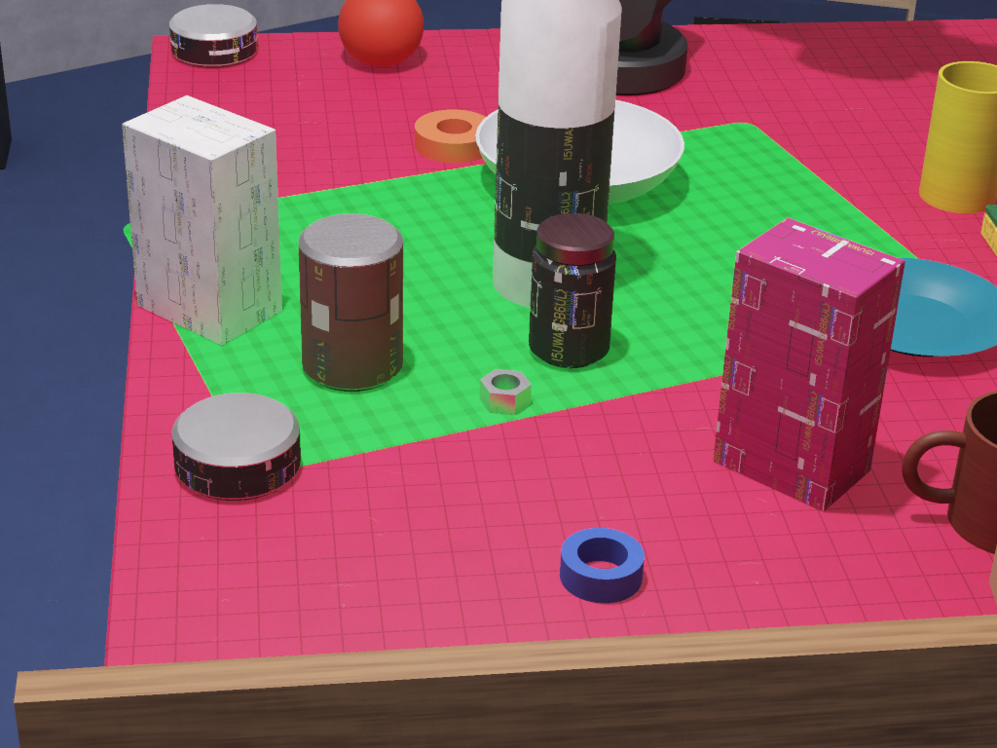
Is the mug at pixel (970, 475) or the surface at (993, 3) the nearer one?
the mug at pixel (970, 475)

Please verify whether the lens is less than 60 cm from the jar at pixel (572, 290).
no

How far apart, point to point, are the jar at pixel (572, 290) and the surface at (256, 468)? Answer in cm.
27 cm

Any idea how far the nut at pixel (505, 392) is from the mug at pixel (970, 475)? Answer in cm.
33 cm

